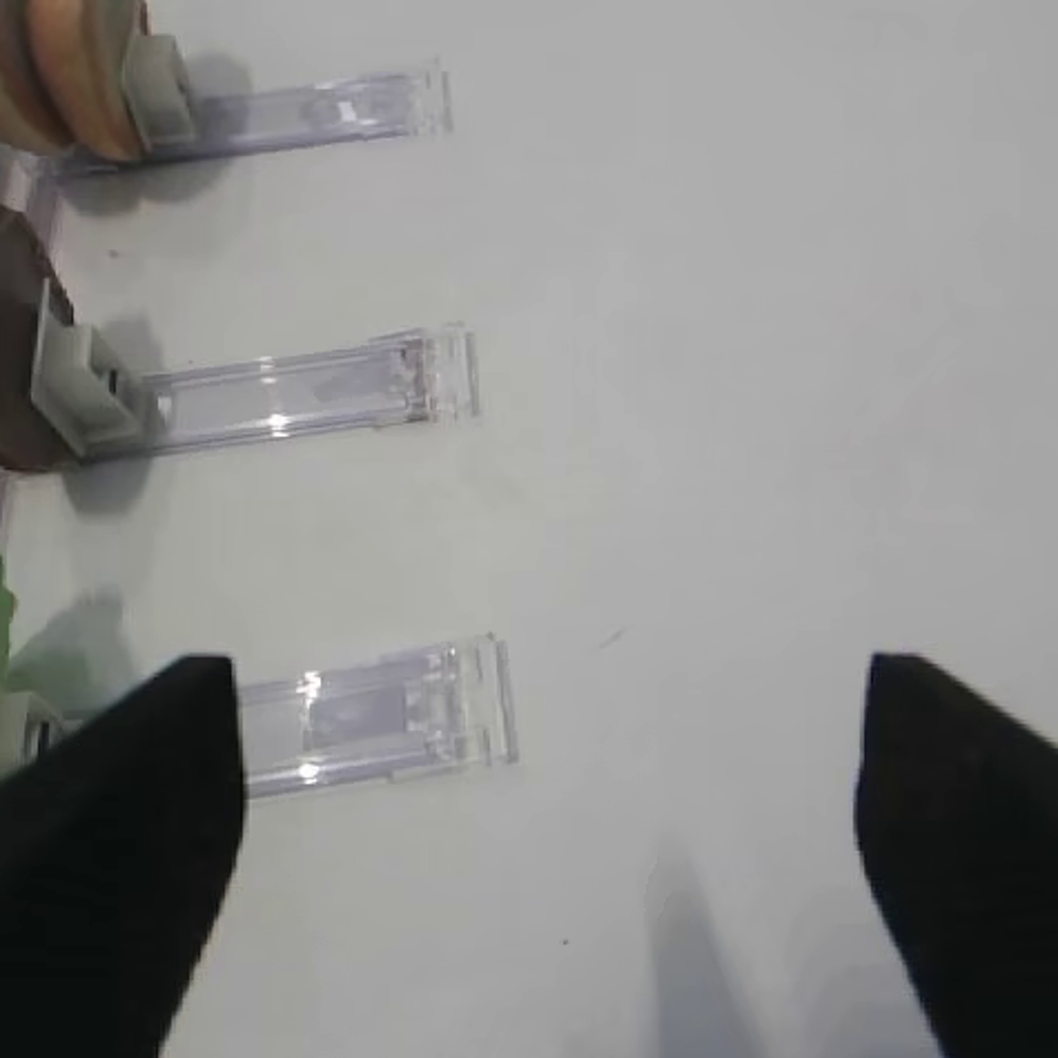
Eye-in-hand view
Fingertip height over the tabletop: 0.193 m
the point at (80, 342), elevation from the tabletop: 0.040 m
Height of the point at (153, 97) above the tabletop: 0.028 m
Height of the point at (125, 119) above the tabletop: 0.035 m
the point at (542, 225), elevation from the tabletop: 0.000 m
